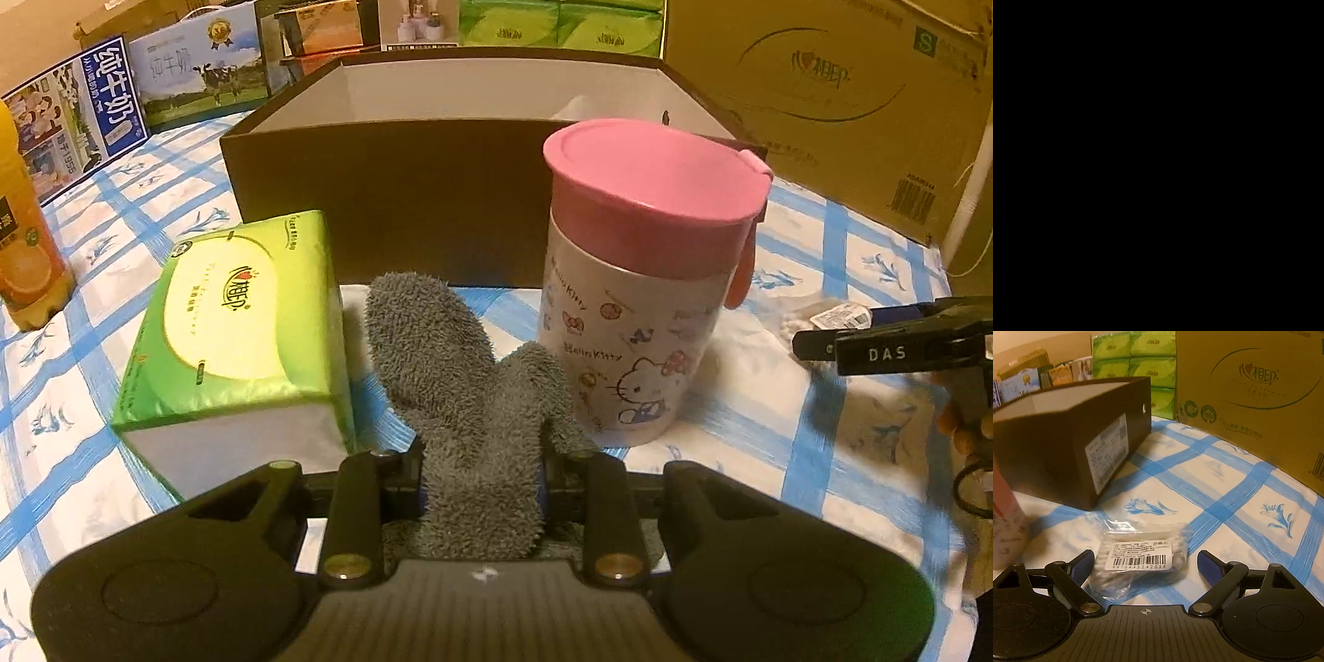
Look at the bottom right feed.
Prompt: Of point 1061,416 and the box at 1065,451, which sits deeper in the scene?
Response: the box at 1065,451

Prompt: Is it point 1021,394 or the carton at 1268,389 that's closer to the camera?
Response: the carton at 1268,389

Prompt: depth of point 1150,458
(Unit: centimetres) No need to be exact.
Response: 30 cm

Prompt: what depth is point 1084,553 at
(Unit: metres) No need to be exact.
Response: 0.13 m

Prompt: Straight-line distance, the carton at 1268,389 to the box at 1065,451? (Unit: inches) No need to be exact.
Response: 12 in

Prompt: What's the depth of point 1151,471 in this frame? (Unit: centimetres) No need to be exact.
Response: 27 cm

